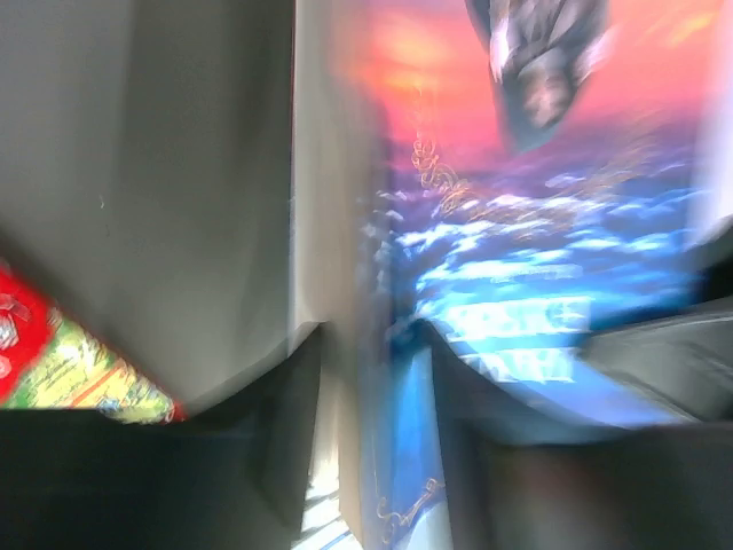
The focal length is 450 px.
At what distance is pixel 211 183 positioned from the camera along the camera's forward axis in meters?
0.156

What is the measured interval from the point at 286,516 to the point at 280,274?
119mm

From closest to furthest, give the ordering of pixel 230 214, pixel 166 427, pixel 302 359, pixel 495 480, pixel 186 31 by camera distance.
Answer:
pixel 166 427
pixel 495 480
pixel 302 359
pixel 186 31
pixel 230 214

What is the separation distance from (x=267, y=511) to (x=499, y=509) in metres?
0.039

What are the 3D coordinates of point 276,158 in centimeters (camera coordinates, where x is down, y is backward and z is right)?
(-4.5, -17.2, -3.7)

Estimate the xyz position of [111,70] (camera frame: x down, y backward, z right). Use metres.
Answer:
(-0.057, -0.122, -0.072)

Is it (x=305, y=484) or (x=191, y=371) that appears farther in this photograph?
(x=191, y=371)

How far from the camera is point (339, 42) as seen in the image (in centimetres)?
15.4

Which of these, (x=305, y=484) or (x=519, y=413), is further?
(x=305, y=484)

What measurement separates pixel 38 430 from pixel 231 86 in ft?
0.453

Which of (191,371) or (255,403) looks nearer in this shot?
(255,403)

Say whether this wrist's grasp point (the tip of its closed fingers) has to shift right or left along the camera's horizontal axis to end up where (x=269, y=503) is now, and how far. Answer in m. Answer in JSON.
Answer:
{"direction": "left", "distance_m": 0.019}

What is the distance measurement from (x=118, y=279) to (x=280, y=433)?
93 mm

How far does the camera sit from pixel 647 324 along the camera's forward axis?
0.546 ft

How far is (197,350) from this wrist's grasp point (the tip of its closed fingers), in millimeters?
78

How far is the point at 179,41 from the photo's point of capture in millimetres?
131

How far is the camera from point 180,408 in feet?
0.546

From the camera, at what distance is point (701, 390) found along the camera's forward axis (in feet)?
0.556

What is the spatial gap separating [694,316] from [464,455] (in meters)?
0.131

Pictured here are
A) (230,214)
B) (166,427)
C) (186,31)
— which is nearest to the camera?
(166,427)

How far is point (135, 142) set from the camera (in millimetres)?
133

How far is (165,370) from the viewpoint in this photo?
17.2cm

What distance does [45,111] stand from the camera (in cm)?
11.5

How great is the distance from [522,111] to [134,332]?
162mm

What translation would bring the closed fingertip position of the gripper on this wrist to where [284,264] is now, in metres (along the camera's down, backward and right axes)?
(-0.024, -0.046, -0.039)

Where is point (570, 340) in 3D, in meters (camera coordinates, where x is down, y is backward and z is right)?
(0.024, -0.167, 0.074)

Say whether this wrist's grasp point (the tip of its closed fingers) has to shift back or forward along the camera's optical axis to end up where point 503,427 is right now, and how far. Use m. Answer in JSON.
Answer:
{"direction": "back", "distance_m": 0.085}
